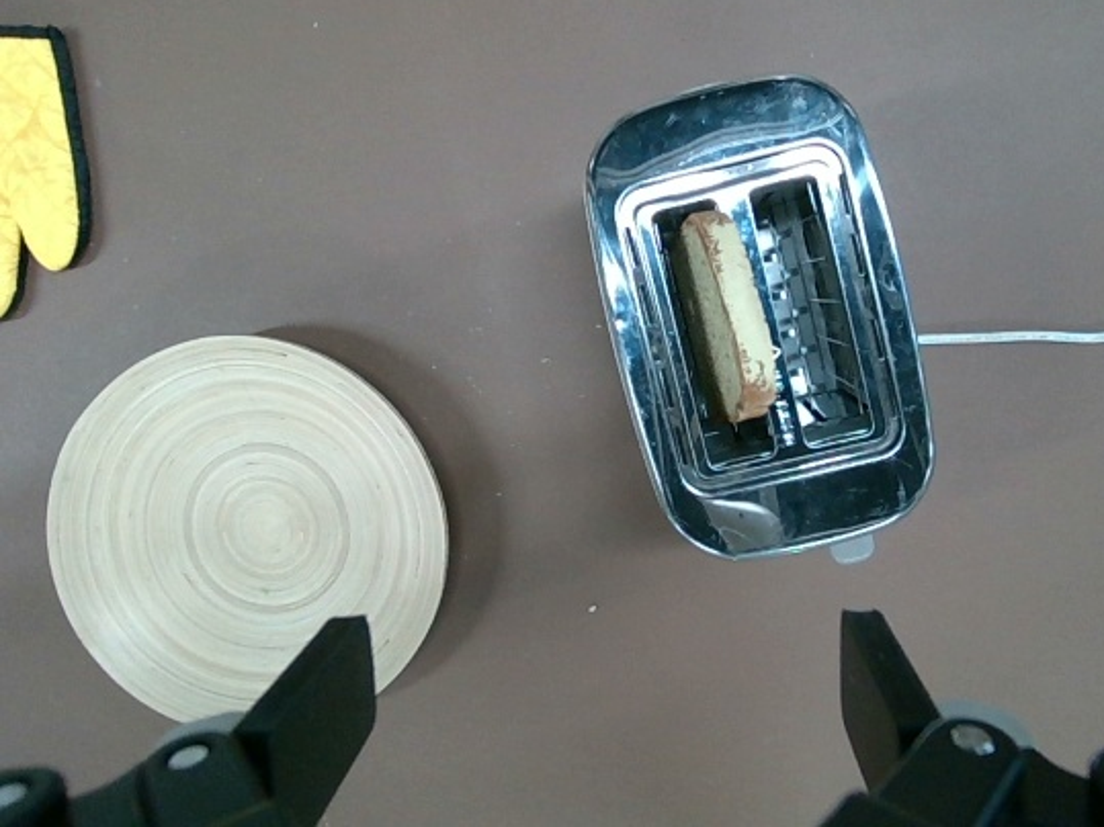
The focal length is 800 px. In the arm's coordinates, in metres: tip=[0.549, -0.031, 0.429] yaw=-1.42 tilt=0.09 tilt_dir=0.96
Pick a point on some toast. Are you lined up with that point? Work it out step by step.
Toast: pixel (728, 342)
Spot straight below the gripper: (669, 426)
Error right in the image ≈ 0.030 m
Error up in the image ≈ 0.046 m
Image right, in the arm's axes = (cos(yaw), sin(yaw)) = (cos(-1.42), sin(-1.42)) = (0.150, -0.989)
Image up, in the arm's axes = (-sin(yaw), cos(yaw)) = (0.989, 0.150)
Move = error right × image right + error up × image up = 0.030 × (0.150, -0.989) + 0.046 × (0.989, 0.150) = (0.050, -0.023) m
New position = tip + move = (0.549, -0.031) + (0.050, -0.023) = (0.599, -0.054) m
Length of the move = √(0.050² + (-0.023)²) = 0.055 m
Lined up (within 0.02 m)? 0.055 ≥ 0.02, so no
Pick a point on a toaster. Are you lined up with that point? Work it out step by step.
Toaster: pixel (795, 512)
Spot straight below the gripper: (669, 426)
Error right in the image ≈ 0.066 m
Error up in the image ≈ -0.045 m
Image right, in the arm's axes = (cos(yaw), sin(yaw)) = (cos(-1.42), sin(-1.42)) = (0.150, -0.989)
Image up, in the arm's axes = (-sin(yaw), cos(yaw)) = (0.989, 0.150)
Move = error right × image right + error up × image up = 0.066 × (0.150, -0.989) + (-0.045) × (0.989, 0.150) = (-0.035, -0.072) m
New position = tip + move = (0.549, -0.031) + (-0.035, -0.072) = (0.514, -0.103) m
Length of the move = √((-0.035)² + (-0.072)²) = 0.080 m
Lined up (within 0.02 m)? 0.080 ≥ 0.02, so no
